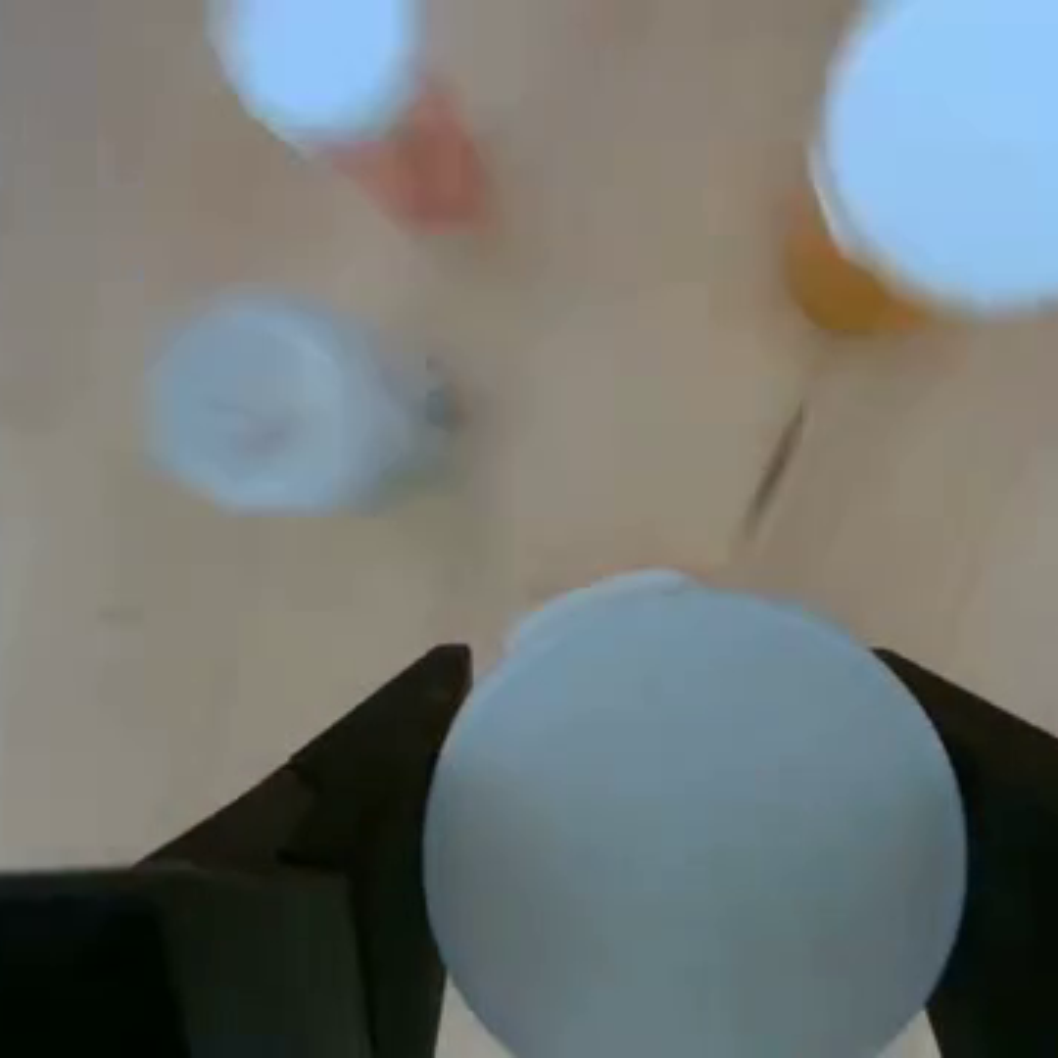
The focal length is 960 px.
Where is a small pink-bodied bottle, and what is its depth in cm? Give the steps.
Position in the image: (321, 57)
Edges: (281, 136), (434, 76)
Size in pixels = √((434 − 281)² + (136 − 76)²) = 164 px
Real size ≈ 2.4 cm
Depth = focal length × real size / size in pixels = 960 × 2.4 / 164 = 14.0 cm
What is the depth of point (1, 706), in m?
0.21
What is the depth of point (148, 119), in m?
0.20
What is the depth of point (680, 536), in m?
0.20
